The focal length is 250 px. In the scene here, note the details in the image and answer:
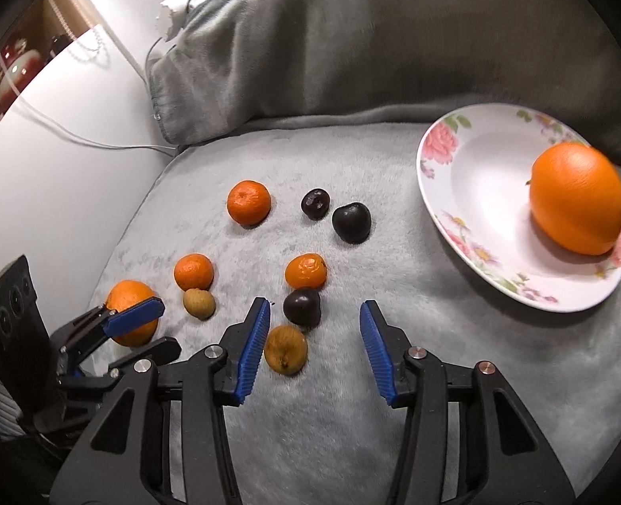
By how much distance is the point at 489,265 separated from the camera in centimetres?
9.9

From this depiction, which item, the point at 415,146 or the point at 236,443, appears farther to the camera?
the point at 415,146

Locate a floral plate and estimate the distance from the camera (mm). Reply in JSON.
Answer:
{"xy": [461, 159], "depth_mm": 148}

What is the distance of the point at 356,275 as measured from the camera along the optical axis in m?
0.155

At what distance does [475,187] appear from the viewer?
0.141 metres

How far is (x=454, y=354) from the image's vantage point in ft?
0.347

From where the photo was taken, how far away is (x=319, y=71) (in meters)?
0.211

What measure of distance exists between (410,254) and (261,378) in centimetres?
12.4

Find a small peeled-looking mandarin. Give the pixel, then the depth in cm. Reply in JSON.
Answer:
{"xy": [305, 270], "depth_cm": 15.3}

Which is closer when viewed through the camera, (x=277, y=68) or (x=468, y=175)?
(x=468, y=175)

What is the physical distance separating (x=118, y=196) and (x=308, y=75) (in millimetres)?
397

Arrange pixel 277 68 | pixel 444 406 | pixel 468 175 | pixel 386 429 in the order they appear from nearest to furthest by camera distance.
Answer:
pixel 444 406 → pixel 386 429 → pixel 468 175 → pixel 277 68

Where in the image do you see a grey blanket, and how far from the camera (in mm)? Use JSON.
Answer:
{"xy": [311, 410], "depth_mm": 119}

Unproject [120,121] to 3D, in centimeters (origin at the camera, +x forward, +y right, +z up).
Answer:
(30.9, -36.3, 24.4)

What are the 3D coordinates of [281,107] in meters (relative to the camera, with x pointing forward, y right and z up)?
(0.287, -0.040, 0.194)

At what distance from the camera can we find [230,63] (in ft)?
0.729

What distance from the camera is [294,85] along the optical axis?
0.246 m

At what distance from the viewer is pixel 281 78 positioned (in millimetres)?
238

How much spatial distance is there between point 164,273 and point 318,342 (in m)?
0.200

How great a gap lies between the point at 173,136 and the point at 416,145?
0.402m
